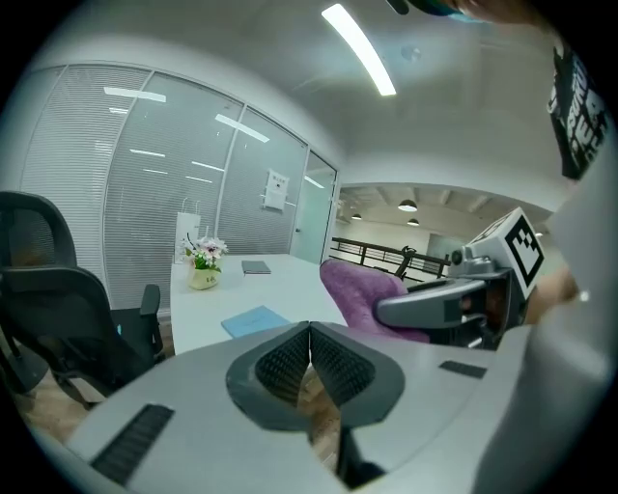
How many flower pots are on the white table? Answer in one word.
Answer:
One
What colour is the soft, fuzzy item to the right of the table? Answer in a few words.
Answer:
Purple
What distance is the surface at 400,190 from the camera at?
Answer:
3.43 m
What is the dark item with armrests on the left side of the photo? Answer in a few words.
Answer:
An office chair
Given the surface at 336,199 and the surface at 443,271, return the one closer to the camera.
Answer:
the surface at 443,271
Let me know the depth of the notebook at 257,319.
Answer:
0.38 m
